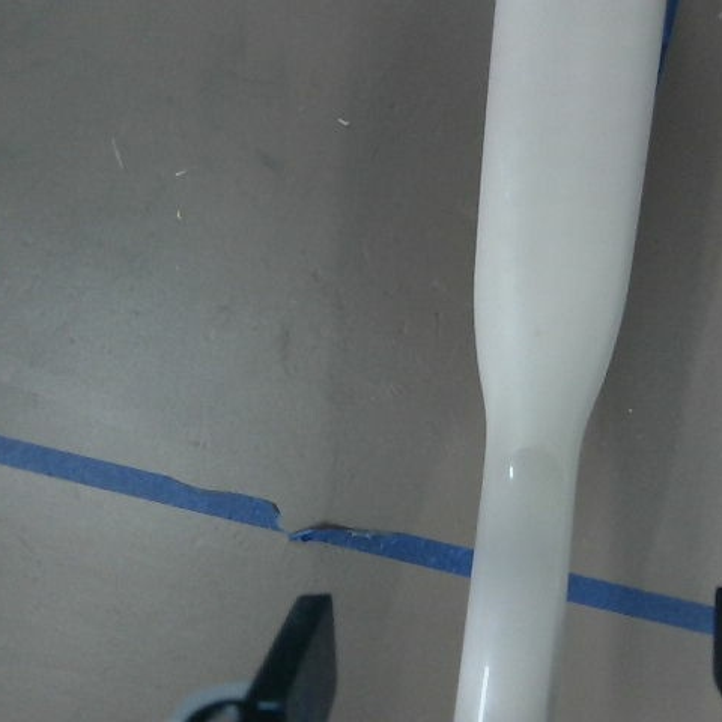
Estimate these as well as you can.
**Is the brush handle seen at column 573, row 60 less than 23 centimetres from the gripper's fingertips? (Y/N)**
Y

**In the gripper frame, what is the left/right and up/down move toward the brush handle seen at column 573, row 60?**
right 1.2 centimetres / up 12.6 centimetres

